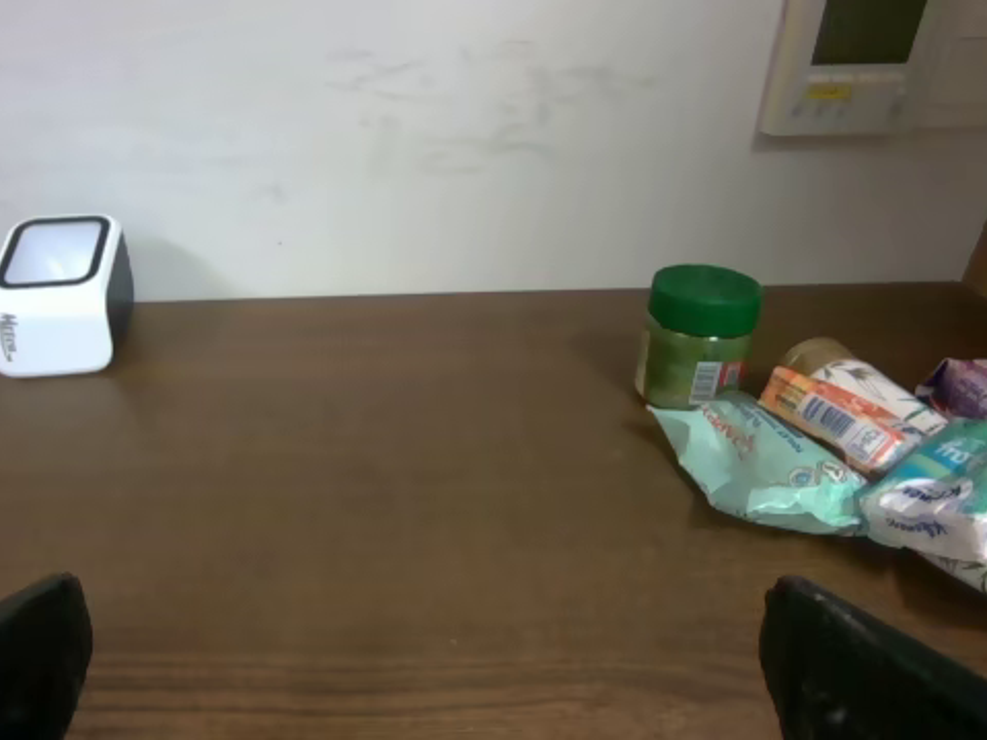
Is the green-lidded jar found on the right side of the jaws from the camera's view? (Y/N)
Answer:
Y
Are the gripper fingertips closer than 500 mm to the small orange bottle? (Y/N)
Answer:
Y
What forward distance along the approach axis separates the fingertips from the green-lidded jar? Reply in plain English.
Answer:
Still 308 mm.
